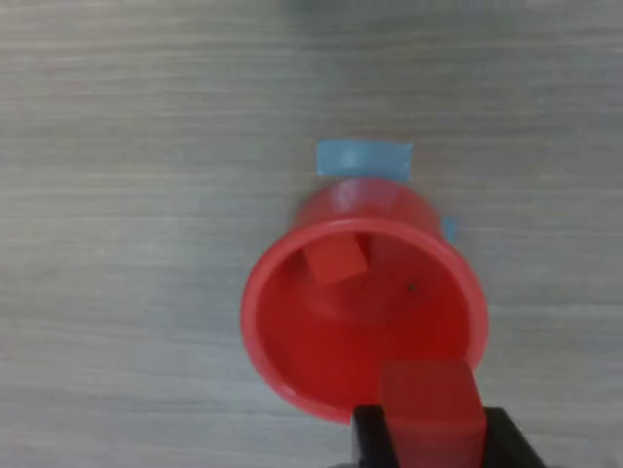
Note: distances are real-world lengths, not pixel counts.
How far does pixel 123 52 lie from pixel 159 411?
207 millimetres

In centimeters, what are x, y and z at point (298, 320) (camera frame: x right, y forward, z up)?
(-0.6, 28.6, -4.1)

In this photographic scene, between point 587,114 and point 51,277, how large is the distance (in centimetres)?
27.9

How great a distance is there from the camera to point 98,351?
0.343 meters

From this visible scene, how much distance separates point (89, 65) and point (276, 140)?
92 mm

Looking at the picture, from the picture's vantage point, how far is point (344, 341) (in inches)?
11.58

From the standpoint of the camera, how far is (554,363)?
31.4 cm

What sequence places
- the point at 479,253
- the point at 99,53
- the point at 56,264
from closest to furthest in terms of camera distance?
the point at 99,53
the point at 479,253
the point at 56,264

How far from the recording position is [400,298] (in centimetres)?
30.1

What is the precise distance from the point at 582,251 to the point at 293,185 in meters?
0.142

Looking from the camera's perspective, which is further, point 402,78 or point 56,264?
point 56,264

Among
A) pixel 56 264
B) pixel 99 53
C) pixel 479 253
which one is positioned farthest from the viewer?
pixel 56 264

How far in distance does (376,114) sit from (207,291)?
12.9cm

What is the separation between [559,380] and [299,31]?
22.2 centimetres

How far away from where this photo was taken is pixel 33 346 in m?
0.346

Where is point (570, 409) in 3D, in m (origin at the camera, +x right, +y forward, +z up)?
(0.141, 0.326, -0.094)

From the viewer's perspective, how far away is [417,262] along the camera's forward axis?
0.958 ft

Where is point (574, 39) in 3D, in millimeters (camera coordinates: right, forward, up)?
(109, 249, 81)

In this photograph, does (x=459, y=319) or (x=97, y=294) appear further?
(x=97, y=294)

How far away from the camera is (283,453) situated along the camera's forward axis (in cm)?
36.1

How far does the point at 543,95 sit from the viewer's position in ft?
0.851

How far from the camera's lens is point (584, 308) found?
0.300 metres
